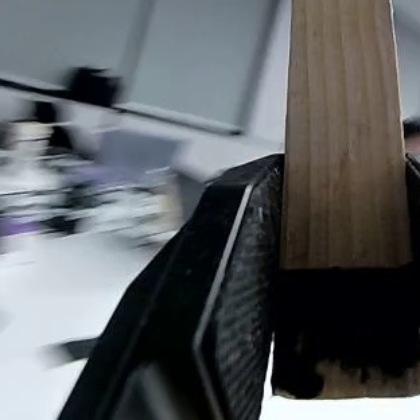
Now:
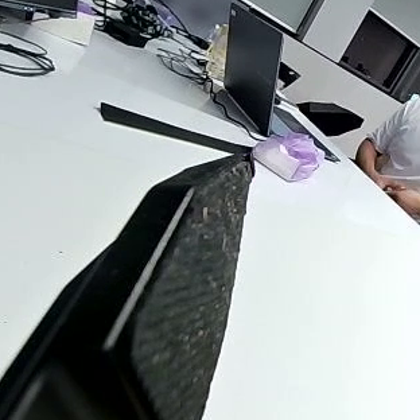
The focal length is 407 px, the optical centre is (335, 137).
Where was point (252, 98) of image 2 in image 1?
hidden
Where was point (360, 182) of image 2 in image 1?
hidden
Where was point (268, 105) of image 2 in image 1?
hidden
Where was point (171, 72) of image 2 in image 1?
[125, 247]
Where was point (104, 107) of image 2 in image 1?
[66, 342]
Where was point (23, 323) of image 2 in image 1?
out of view
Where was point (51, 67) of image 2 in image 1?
[4, 317]
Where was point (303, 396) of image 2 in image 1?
out of view
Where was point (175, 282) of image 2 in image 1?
on the gripper
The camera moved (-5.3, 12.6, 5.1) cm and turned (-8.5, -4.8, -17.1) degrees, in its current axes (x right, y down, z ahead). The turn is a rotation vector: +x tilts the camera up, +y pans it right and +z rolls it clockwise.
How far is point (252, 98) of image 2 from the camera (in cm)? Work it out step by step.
In image 1: hidden, so can't triangulate
Depth by eye ≈ 94.5 cm
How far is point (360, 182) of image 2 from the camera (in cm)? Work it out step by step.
In image 1: hidden, so can't triangulate
Depth by eye ≈ 102.1 cm
